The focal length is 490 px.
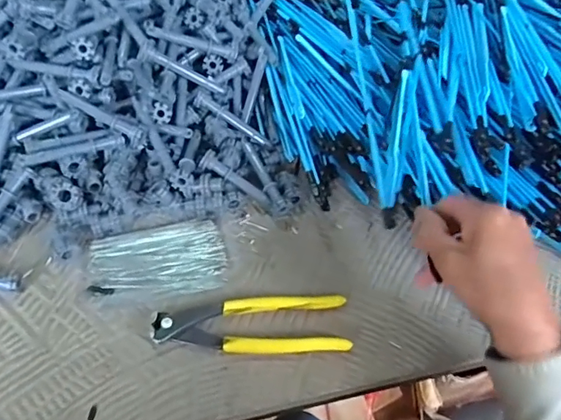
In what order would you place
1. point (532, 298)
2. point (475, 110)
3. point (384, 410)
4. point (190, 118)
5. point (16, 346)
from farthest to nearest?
point (384, 410), point (190, 118), point (475, 110), point (16, 346), point (532, 298)

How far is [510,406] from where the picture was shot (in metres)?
0.315

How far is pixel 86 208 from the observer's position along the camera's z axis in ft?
1.570

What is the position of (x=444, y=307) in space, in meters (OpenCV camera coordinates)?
(0.148, 0.088, 0.441)

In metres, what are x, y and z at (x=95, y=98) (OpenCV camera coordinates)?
(-0.186, -0.112, 0.494)

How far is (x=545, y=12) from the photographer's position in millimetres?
515

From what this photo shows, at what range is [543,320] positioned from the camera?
1.011ft

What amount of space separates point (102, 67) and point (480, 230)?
382mm

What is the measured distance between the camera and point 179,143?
20.49 inches

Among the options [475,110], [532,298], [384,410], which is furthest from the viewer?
[384,410]

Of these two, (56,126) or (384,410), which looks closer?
(56,126)

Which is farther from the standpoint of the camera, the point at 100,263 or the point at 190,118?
the point at 190,118

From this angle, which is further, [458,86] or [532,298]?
[458,86]

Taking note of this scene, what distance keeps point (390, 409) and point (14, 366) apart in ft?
2.675

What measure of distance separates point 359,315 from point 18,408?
28.3cm

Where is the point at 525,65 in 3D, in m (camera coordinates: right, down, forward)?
(0.238, -0.141, 0.477)

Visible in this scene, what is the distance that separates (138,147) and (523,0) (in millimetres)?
437

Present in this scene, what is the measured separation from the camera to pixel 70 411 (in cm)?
37.9

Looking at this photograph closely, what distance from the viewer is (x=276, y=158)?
1.737ft

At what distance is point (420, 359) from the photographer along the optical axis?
0.413m

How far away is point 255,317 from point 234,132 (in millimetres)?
204

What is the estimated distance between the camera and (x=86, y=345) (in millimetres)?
414

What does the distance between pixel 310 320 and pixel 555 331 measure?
0.195 m
